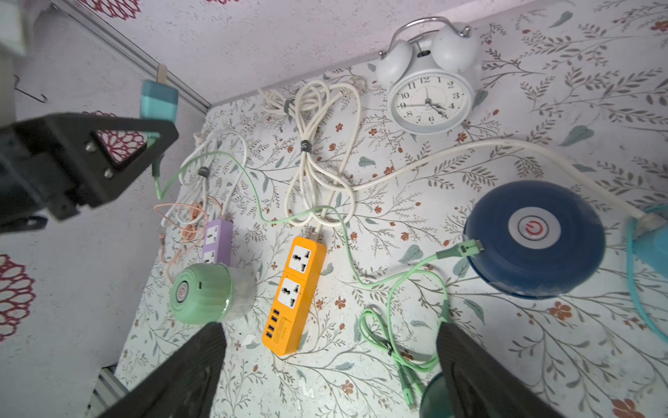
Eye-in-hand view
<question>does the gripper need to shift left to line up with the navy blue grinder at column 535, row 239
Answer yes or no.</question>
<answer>no</answer>
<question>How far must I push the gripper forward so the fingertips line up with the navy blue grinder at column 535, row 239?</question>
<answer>around 8.0 cm</answer>
